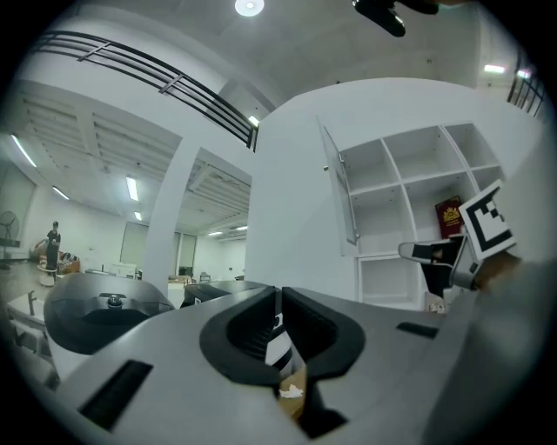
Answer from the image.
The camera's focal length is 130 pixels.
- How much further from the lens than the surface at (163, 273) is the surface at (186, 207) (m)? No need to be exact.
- 2.4 meters
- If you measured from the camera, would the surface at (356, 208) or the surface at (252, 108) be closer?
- The surface at (356, 208)
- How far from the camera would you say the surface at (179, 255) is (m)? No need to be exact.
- 5.2 meters
